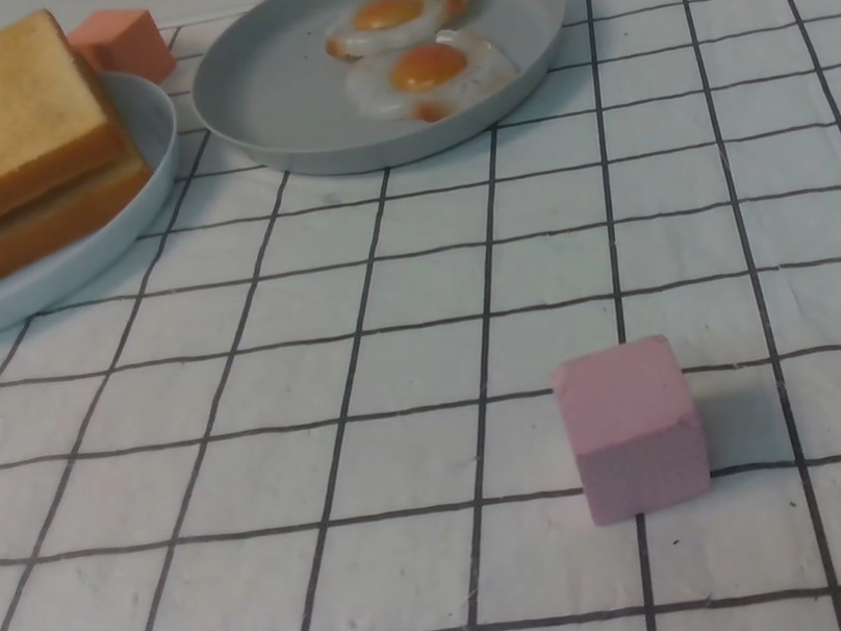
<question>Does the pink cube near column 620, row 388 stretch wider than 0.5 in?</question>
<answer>yes</answer>
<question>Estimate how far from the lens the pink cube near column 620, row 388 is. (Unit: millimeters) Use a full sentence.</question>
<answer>The estimated depth of the pink cube near column 620, row 388 from the camera is 256 mm.</answer>
